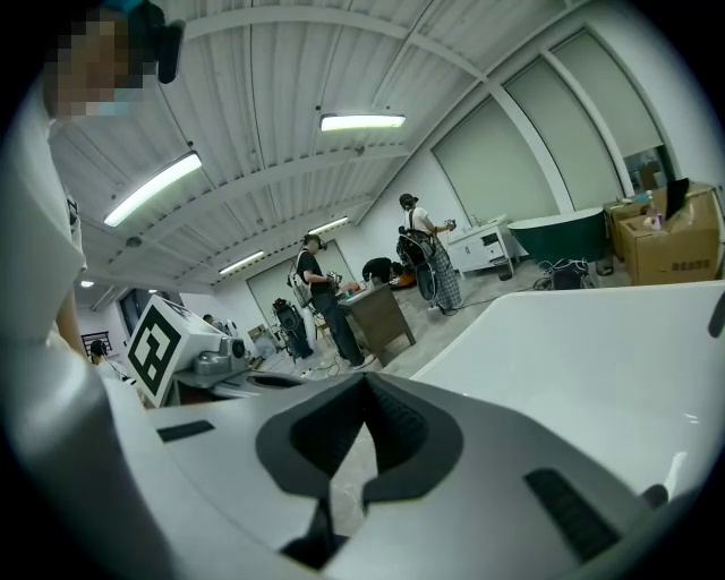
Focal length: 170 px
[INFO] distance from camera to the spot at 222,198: 1.8 metres
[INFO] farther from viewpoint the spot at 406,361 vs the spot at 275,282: The spot at 275,282
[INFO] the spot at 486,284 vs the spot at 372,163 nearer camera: The spot at 486,284
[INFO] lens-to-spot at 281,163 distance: 2.0 metres
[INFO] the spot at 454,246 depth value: 2.9 metres
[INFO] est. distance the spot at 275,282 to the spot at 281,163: 3.5 metres
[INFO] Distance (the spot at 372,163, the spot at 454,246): 2.4 metres
